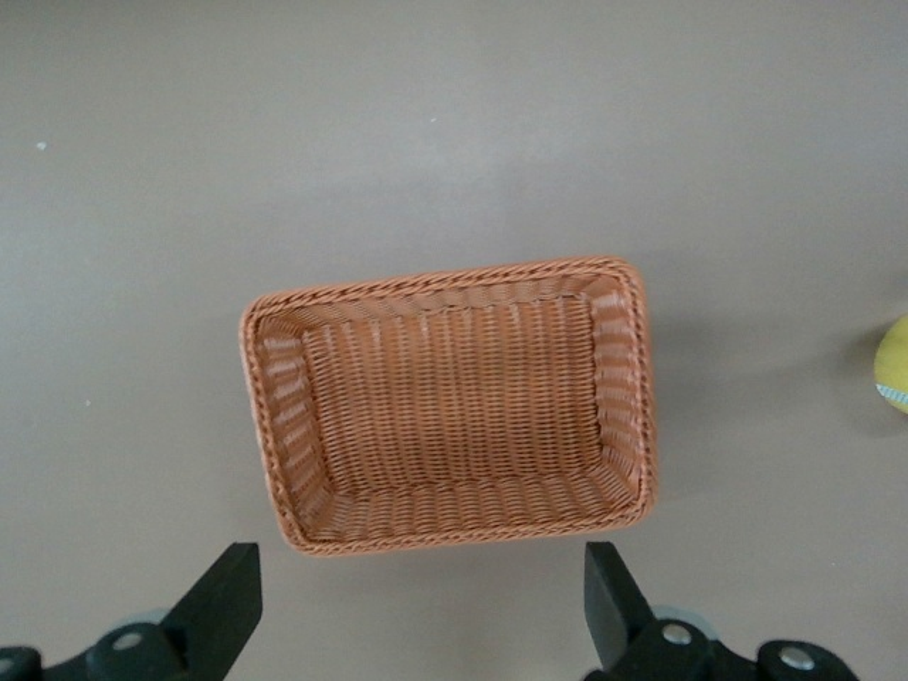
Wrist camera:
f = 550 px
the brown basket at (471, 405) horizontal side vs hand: right
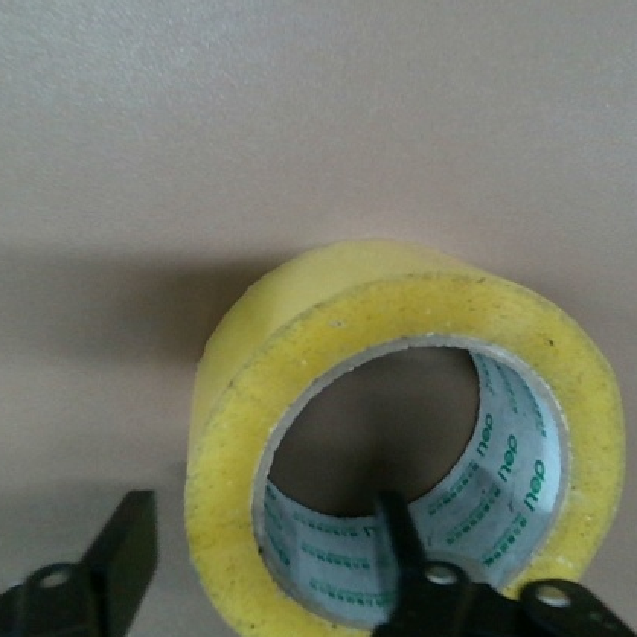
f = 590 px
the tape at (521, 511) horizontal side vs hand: right
